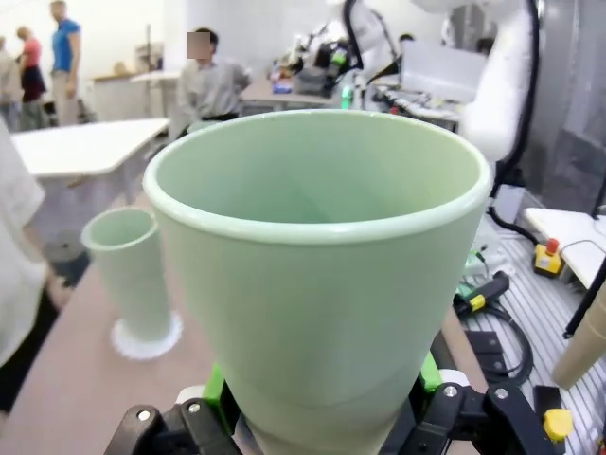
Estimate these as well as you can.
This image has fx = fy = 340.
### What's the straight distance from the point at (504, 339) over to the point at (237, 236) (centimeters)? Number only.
74.0

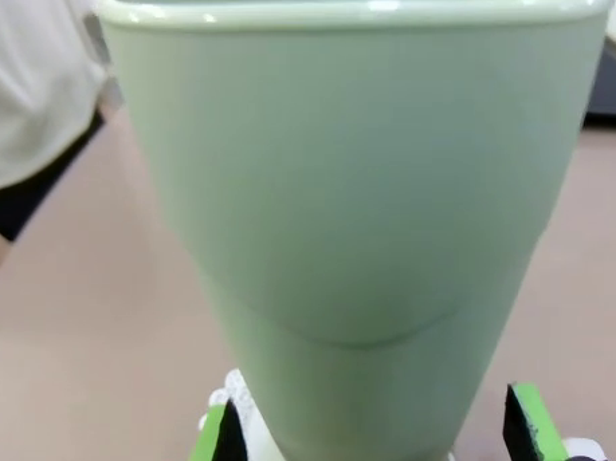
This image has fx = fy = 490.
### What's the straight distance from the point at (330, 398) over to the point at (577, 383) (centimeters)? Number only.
13.2

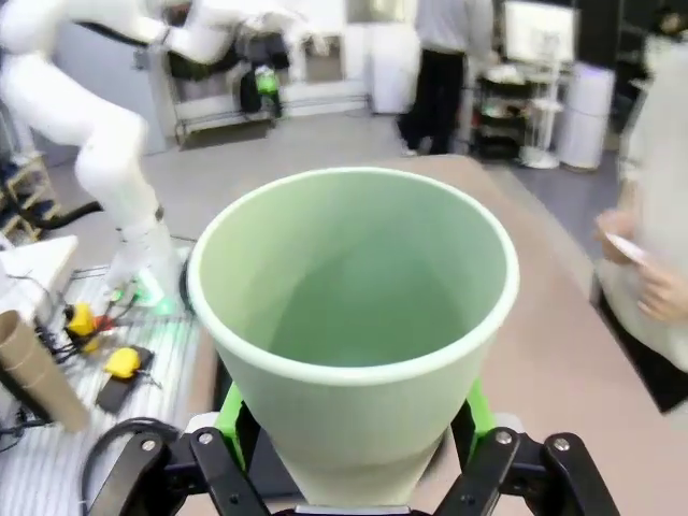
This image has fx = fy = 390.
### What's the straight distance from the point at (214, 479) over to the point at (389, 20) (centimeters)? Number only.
416.2

